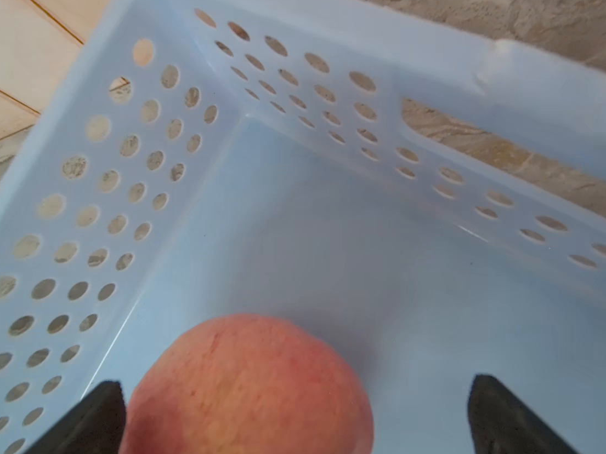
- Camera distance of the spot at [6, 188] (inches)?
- I'd estimate 4.2 in.
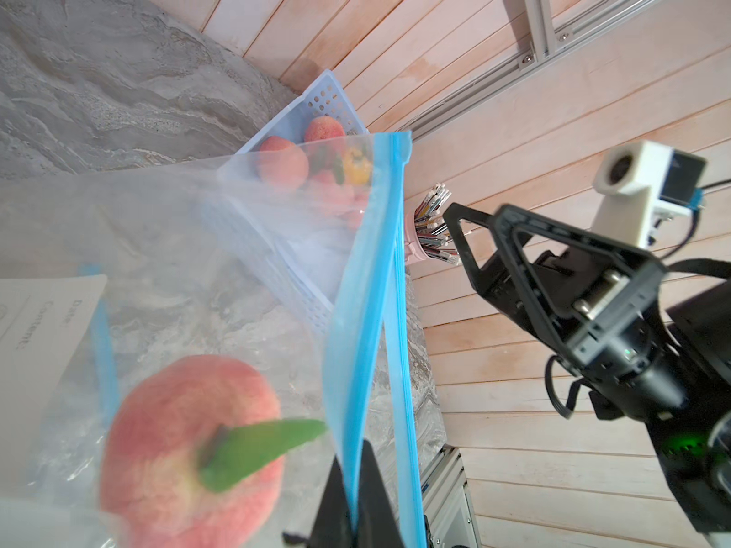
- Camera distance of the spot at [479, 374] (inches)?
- I'd estimate 27.1 in.
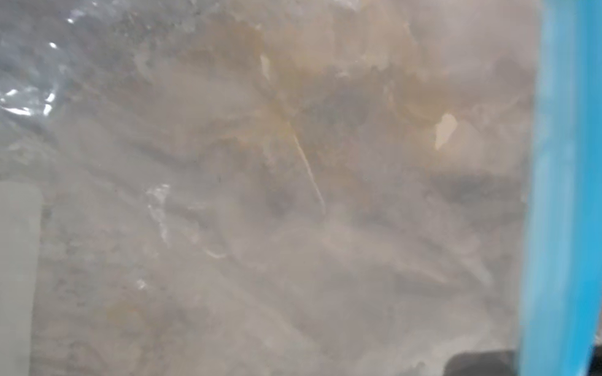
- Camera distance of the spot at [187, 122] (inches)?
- I'd estimate 5.3 in.
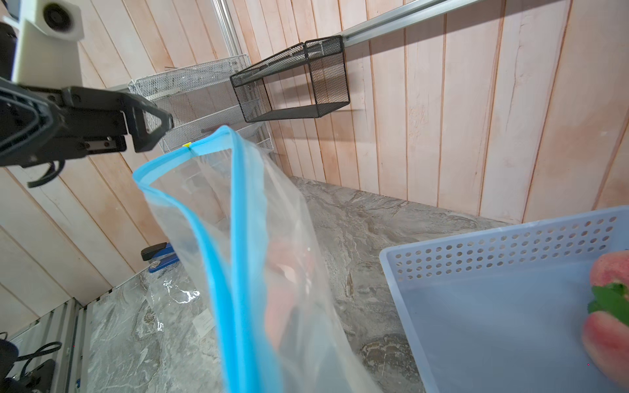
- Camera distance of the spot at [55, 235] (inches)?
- I'd estimate 23.0 in.
